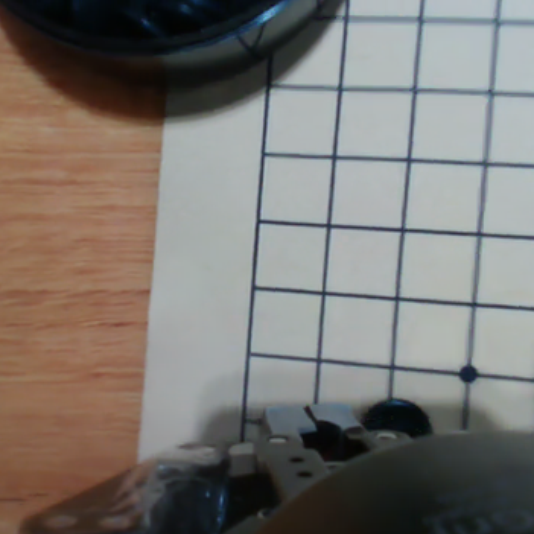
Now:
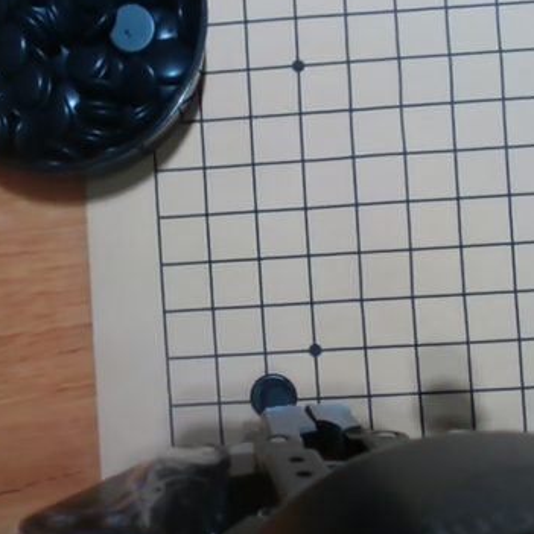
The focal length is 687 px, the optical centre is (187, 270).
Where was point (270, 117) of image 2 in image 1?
[450, 23]
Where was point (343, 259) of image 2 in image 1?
[531, 246]
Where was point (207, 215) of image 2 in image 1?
[335, 158]
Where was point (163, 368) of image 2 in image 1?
[240, 367]
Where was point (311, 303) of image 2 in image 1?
[473, 305]
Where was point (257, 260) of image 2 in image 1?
[400, 232]
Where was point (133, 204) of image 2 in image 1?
[229, 130]
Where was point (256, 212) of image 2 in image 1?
[408, 161]
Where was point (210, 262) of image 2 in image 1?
[330, 226]
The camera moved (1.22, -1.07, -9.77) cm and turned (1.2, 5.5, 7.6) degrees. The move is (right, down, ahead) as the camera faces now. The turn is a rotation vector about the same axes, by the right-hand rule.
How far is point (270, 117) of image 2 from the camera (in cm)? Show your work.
In image 1: (450, 23)
Lens distortion: small
Without the rotation = (450, 23) rotated by (-1.2, -5.5, -7.6) degrees = (343, 19)
Shift in y = 19 - 117 = -98 px
Pixels from centre = 19 - 270 = -251 px
Depth = (focal length × move down - pixels from centre × move ahead) / shift = (687 × (-1.07) - (-251) × (-9.77)) / (-98) = (-735.09 - 2452.27) / (-98) = -3187.36 / (-98) = 32.5 cm
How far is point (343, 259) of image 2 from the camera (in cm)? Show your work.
In image 1: (531, 246)
Lens distortion: small
Without the rotation = (531, 246) rotated by (-1.2, -5.5, -7.6) degrees = (447, 222)
Shift in x = 447 - 343 = 104 px
Pixels from centre = 447 - 187 = 260 px
Depth = (focal length × move right - pixels from centre × move ahead) / shift = (687 × 1.22 - 260 × (-9.77)) / 104 = (838.14 - (-2540.2)) / 104 = 3378.34 / 104 = 32.5 cm
